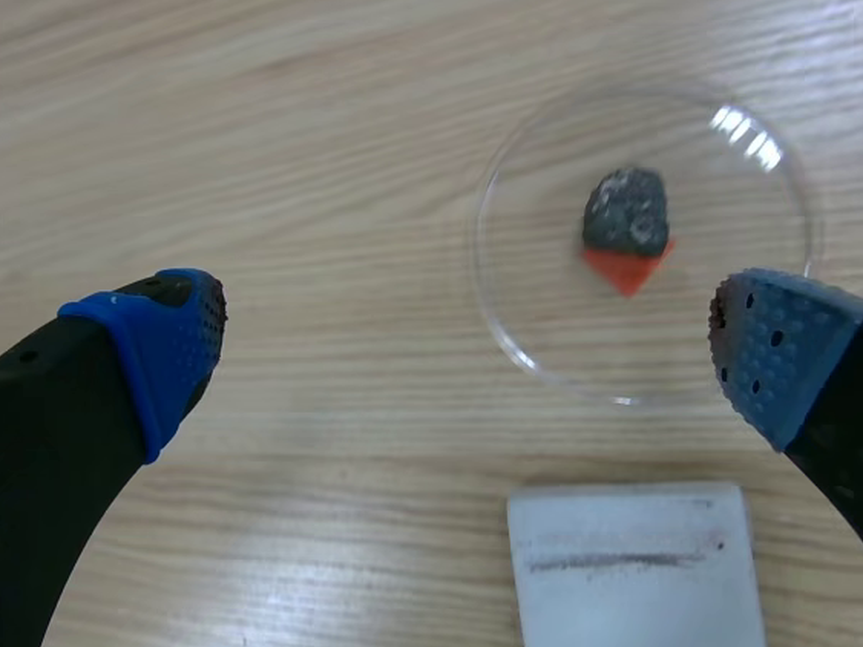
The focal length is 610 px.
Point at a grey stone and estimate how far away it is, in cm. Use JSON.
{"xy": [626, 207], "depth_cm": 15.6}
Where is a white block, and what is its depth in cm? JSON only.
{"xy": [636, 574], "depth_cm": 15.8}
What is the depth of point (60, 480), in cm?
7.5
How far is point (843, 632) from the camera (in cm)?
15.3
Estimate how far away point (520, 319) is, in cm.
18.4
